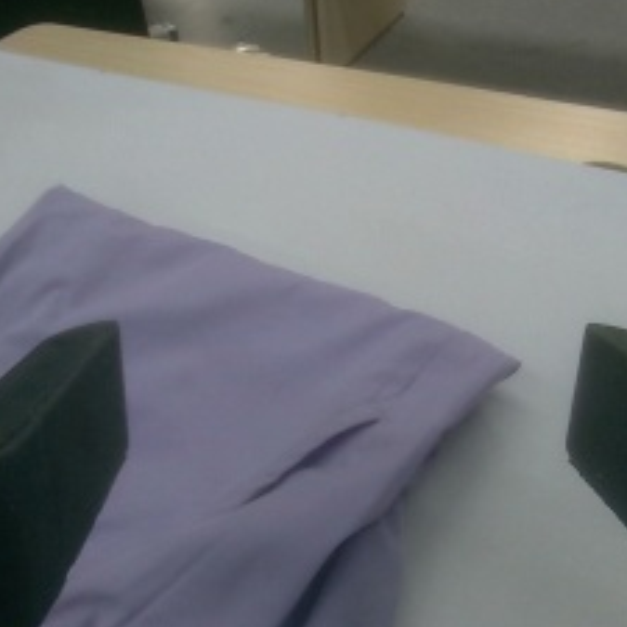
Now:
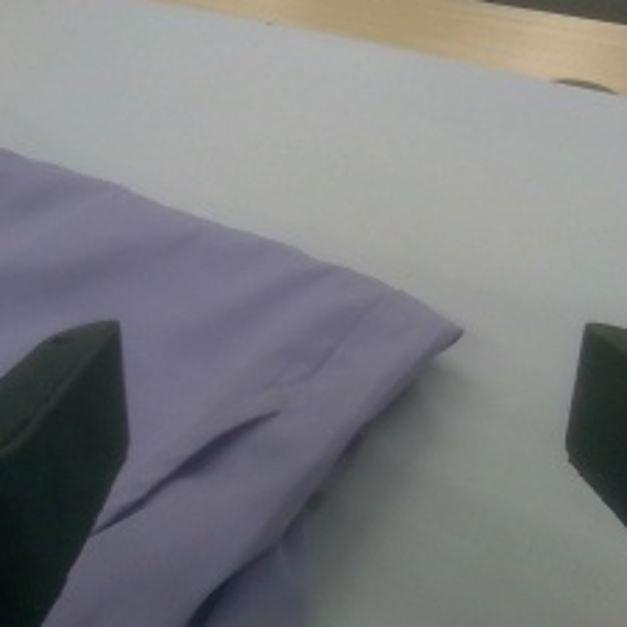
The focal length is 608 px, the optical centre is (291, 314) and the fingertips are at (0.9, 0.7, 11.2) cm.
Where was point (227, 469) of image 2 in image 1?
[340, 462]
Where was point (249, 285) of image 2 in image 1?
[342, 326]
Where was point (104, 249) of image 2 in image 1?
[222, 296]
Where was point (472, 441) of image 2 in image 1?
[530, 454]
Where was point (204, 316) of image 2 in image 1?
[306, 350]
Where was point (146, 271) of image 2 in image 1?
[256, 314]
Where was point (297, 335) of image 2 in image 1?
[386, 364]
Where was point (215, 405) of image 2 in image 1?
[327, 414]
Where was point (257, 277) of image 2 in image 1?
[348, 319]
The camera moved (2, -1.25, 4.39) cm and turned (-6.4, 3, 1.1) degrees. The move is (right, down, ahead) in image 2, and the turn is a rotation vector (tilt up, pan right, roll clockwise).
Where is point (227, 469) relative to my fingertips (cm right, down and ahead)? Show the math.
In image 1: (340, 462)
Lens distortion: small
With the camera's turn undone = (340, 462) rotated by (6.4, -3, -1.1) degrees = (309, 391)
Shift in x = 309 - 227 = 82 px
Pixels from centre = 309 - 291 = 18 px
Depth = (focal length × move right - pixels from centre × move ahead) / shift = (608 × 2 - 18 × 4.39) / 82 = (1216 - 79.02) / 82 = 1136.98 / 82 = 13.9 cm
Right of the camera = (x - centre x) × depth / focal length = (227 - 291) × 13.9 / 608 = -1.5 cm
Down from the camera = (y - centre y) × depth / focal length = (469 - 314) × 13.9 / 608 = 3.5 cm
Offset = (right, down, depth) - fingertips = (-1.5, 3.5, 13.9) - (0.9, 0.7, 11.2) = (-2.4, 2.8, 2.7) cm
Between the fingers? no
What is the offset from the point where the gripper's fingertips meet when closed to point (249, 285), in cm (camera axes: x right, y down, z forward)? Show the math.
In image 1: (342, 326)
Lens distortion: small
With the camera's turn undone = (342, 326) rotated by (6.4, -3, -1.1) degrees = (310, 257)
Shift in x = 310 - 249 = 61 px
Pixels from centre = 310 - 291 = 19 px
Depth = (focal length × move right - pixels from centre × move ahead) / shift = (608 × 2 - 19 × 4.39) / 61 = (1216 - 83.41) / 61 = 1132.59 / 61 = 18.6 cm
Right of the camera = (x - centre x) × depth / focal length = (249 - 291) × 18.6 / 608 = -1.3 cm
Down from the camera = (y - centre y) × depth / focal length = (285 - 314) × 18.6 / 608 = -0.9 cm
Offset = (right, down, depth) - fingertips = (-1.3, -0.9, 18.6) - (0.9, 0.7, 11.2) = (-2.2, -1.6, 7.4) cm
Between the fingers? no
